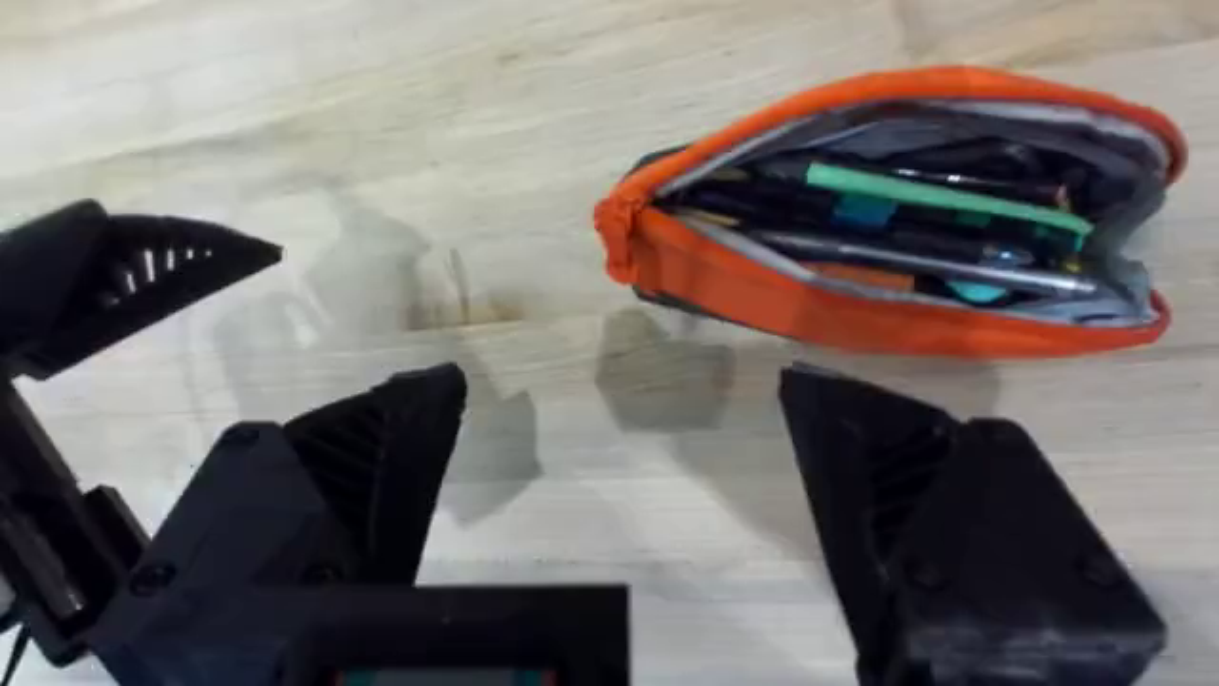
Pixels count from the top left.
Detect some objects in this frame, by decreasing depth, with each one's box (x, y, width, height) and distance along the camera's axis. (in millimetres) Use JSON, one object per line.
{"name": "black pen", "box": [750, 154, 320, 58], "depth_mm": 308}
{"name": "green pen", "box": [758, 160, 335, 90], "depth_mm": 299}
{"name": "orange pencil case", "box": [594, 67, 593, 291], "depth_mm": 281}
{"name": "black pen", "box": [676, 187, 362, 80], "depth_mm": 281}
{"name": "silver pen", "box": [745, 231, 356, 66], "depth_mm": 277}

